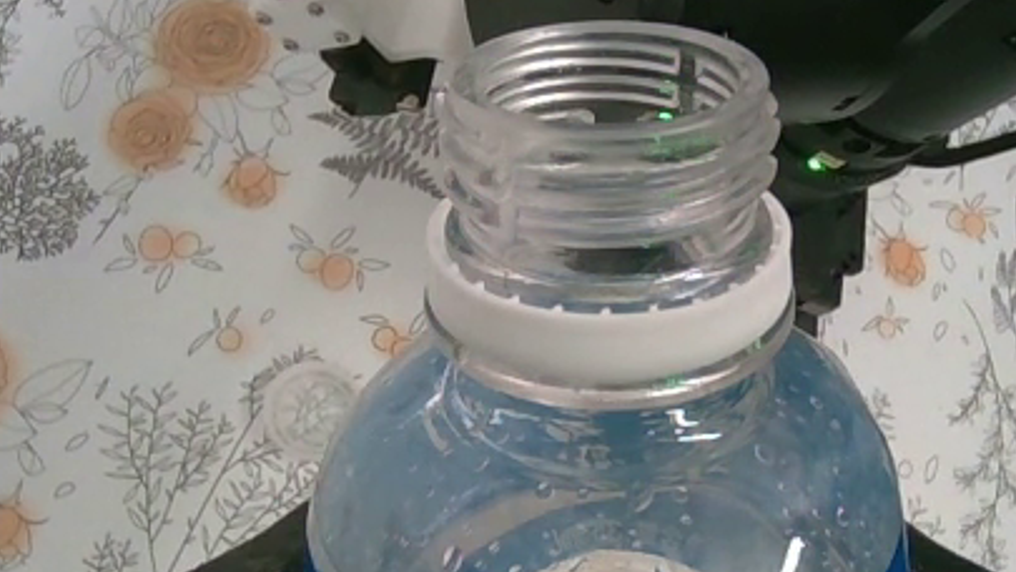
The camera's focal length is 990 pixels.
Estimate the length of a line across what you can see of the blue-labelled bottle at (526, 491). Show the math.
True size ≈ 5.7 cm
Endpoints: (317, 491), (896, 491)
Size in the image = 896 - 317 = 579 px
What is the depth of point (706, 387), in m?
0.079
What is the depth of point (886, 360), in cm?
38.4
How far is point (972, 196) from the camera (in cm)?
41.1
